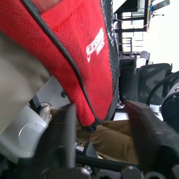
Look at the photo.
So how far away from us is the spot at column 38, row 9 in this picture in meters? 0.080 m
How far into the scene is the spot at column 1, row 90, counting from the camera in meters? 0.090 m
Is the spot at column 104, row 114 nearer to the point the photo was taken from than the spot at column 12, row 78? no
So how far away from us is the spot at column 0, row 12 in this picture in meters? 0.073 m
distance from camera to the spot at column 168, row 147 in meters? 0.062 m
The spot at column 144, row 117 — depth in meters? 0.078 m
